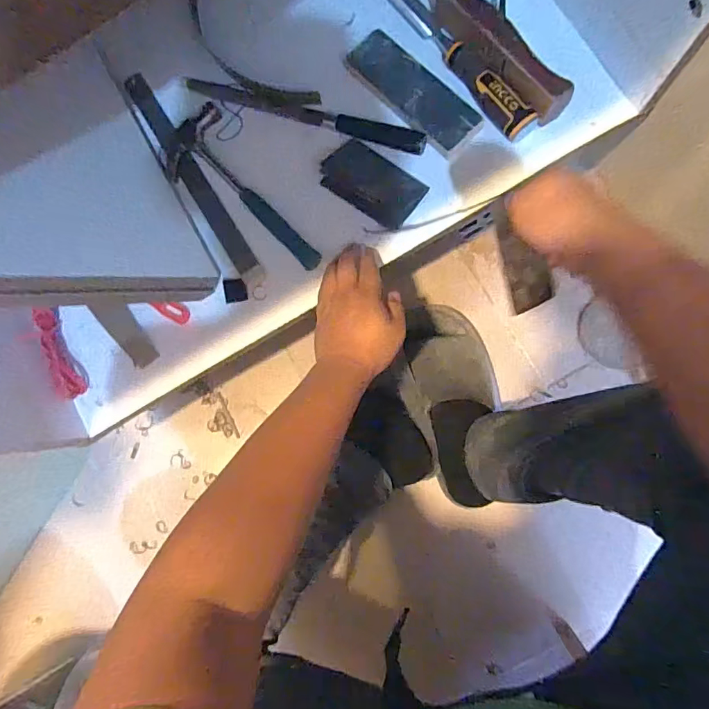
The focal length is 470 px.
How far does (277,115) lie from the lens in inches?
23.28

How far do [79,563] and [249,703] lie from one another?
643 mm

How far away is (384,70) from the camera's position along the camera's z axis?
1.886ft

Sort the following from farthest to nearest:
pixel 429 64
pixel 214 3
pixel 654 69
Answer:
pixel 214 3 → pixel 429 64 → pixel 654 69

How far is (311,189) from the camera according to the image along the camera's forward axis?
0.574 m

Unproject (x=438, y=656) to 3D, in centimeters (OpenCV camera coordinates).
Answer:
(11.5, 41.3, 64.8)

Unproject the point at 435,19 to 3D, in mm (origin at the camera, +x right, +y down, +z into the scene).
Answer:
(99, -409, 579)

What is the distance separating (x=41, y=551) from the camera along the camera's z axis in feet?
2.481

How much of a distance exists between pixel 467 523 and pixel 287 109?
595 mm

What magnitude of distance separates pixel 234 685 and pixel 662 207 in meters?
0.648

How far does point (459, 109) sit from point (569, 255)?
0.936 ft

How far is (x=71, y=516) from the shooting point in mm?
757

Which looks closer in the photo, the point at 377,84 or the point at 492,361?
the point at 377,84

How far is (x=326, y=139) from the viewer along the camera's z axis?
1.901 ft

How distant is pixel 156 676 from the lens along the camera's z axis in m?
0.249

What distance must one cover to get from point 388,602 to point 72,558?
1.701 ft

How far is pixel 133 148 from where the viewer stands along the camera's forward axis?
0.591 metres

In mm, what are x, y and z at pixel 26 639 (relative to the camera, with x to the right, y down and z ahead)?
(-523, 454, 755)

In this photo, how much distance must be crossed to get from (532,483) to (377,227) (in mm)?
336

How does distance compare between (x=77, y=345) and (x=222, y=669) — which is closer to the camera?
(x=222, y=669)

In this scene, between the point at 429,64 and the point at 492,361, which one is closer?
the point at 429,64

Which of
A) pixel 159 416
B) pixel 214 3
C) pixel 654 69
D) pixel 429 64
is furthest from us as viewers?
pixel 159 416

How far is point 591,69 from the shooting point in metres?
0.544
